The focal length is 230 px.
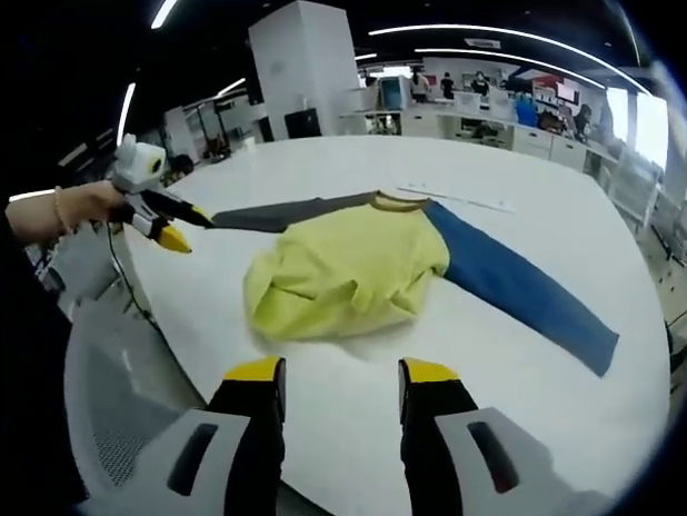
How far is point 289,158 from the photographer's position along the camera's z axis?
979mm

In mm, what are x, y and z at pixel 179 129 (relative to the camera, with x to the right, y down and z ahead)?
(-4305, -3382, 4385)

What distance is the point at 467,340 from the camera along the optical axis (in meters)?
0.230

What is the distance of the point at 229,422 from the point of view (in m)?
0.054

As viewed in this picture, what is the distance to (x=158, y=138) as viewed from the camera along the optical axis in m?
4.033

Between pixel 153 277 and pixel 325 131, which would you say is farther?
pixel 325 131

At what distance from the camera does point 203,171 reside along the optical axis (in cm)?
131.8

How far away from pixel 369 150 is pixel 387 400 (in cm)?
87.0

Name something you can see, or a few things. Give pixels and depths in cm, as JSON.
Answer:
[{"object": "grey sleeve", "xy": [286, 216], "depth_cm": 52.5}, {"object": "thin pale strip", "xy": [458, 198], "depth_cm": 47.6}, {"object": "blue sleeve", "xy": [514, 285], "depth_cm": 26.7}]

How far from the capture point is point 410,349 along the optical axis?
0.240 meters

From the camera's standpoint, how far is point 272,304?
0.322m

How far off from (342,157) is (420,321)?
28.90 inches

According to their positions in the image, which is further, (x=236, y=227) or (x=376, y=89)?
(x=376, y=89)

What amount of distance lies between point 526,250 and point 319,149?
0.945 meters

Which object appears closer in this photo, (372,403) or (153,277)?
(372,403)

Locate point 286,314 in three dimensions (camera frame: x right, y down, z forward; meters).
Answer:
(-0.077, 0.076, 0.304)

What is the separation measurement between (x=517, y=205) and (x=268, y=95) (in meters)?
3.540

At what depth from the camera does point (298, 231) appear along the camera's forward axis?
0.453 m
